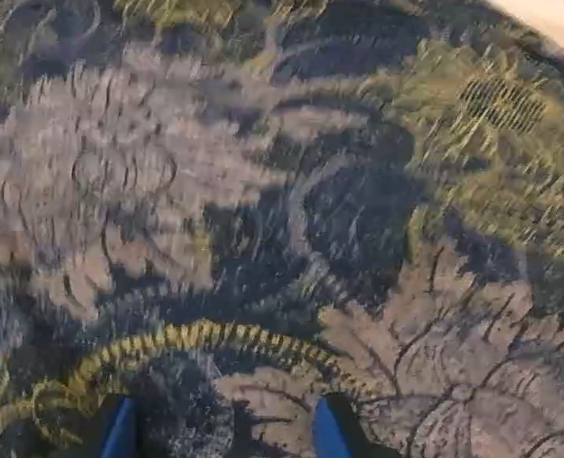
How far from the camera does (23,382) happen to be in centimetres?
10.5

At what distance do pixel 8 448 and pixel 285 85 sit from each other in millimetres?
170

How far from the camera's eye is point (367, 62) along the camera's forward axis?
206 millimetres

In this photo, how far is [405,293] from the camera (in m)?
0.143

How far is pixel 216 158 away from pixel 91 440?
10.7 centimetres

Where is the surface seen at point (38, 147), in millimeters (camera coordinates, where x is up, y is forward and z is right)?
(35, 177, -97)

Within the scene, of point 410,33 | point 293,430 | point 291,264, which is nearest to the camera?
point 293,430

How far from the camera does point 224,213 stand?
15.0 centimetres

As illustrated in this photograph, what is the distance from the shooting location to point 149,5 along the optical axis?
0.239 meters

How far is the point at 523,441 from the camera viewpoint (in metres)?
0.115

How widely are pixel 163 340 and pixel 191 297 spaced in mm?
15

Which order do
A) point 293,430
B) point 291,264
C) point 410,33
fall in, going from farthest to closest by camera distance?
1. point 410,33
2. point 291,264
3. point 293,430

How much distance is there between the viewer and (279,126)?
0.595 ft

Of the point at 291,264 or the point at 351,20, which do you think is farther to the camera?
the point at 351,20

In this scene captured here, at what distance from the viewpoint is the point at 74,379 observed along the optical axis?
0.380ft

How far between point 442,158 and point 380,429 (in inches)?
4.04

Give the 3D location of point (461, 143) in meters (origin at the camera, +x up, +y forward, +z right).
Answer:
(0.034, 0.178, 0.070)

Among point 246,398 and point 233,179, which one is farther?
point 233,179

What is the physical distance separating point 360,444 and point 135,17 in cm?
23.5

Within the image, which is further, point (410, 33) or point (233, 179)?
point (410, 33)

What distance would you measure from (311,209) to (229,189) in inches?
1.07

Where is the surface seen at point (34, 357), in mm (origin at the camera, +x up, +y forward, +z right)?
(-33, 111, -64)

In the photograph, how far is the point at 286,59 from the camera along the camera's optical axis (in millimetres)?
211
